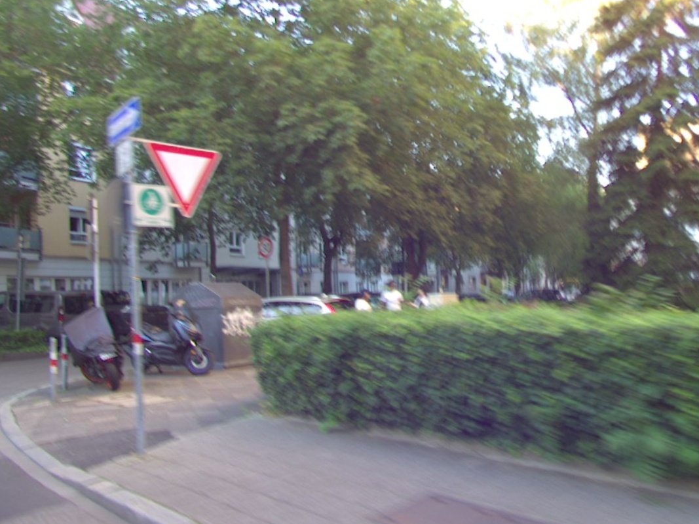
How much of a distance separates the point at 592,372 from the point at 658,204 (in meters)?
20.0

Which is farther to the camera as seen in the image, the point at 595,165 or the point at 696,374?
the point at 595,165

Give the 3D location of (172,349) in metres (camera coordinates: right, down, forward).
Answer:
(-3.38, 1.65, 12.91)

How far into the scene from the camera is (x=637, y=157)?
21.2m

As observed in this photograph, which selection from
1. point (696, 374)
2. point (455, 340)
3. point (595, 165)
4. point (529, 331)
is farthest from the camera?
point (595, 165)

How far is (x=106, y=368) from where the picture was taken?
11.1 meters

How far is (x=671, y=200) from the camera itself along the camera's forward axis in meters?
21.2

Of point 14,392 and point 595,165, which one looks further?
point 595,165

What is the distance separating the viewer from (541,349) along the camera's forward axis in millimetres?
5046

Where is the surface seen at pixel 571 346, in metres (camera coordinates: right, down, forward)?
(1.71, 0.62, 4.86)

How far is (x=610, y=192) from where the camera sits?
76.9 ft

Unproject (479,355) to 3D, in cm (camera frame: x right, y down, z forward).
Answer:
(113, 79, 552)

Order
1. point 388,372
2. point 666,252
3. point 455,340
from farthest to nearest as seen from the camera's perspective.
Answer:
point 666,252 → point 388,372 → point 455,340

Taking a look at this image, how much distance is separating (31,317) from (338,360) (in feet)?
61.2

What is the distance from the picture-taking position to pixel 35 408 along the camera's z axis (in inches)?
374

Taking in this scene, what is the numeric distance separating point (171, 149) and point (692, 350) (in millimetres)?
5331

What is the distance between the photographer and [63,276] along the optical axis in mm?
30019

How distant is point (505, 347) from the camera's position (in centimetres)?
526

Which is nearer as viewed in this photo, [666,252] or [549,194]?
[666,252]

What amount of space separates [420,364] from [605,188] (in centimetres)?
2262

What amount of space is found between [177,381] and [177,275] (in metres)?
25.0

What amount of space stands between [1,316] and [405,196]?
1424 centimetres

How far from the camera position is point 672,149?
67.4ft
